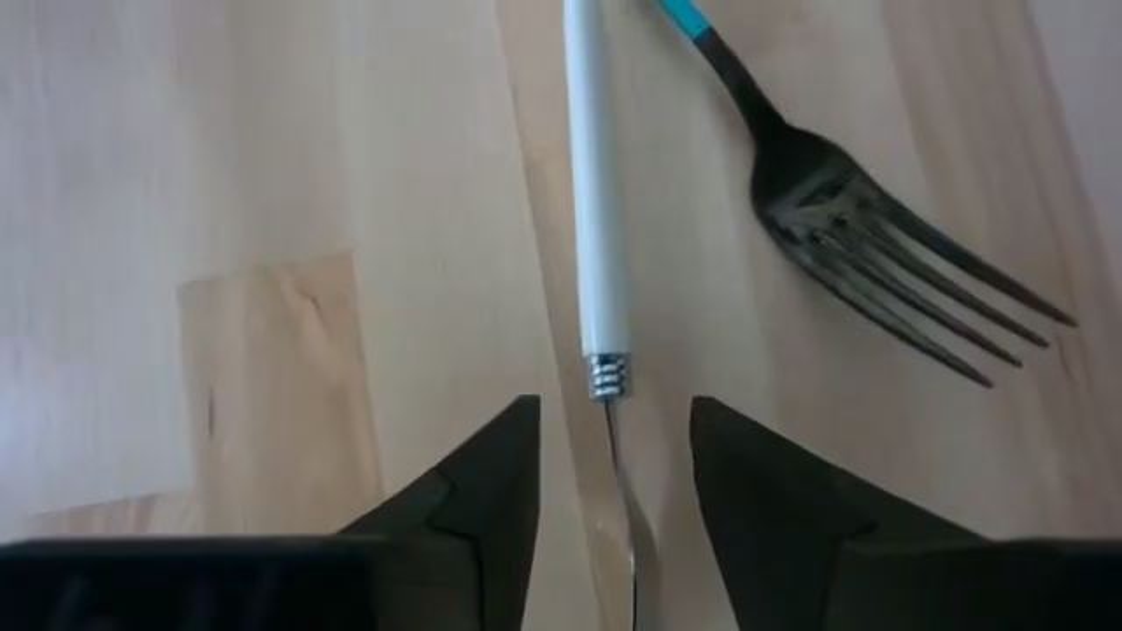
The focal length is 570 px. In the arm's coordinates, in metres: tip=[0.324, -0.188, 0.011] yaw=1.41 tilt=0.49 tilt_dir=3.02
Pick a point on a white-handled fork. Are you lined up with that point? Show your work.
White-handled fork: pixel (589, 193)
Spot straight below the gripper: (613, 416)
Gap right in the image ≈ -0.005 m
Gap up in the image ≈ 0.049 m
Image right, in the arm's axes = (cos(yaw), sin(yaw)) = (cos(1.41), sin(1.41)) = (0.160, 0.987)
Image up, in the arm's axes = (-sin(yaw), cos(yaw)) = (-0.987, 0.160)
Move = gap right * image right + gap up * image up = -0.005 * (0.160, 0.987) + 0.049 * (-0.987, 0.160) = (-0.049, 0.003) m
Target = tip + move = (0.324, -0.188) + (-0.049, 0.003) = (0.275, -0.185) m
Distance to move = sqrt((-0.049)^2 + 0.003^2) = 0.049 m
Lined up (within 0.02 m)? 0.049 >= 0.02, so no
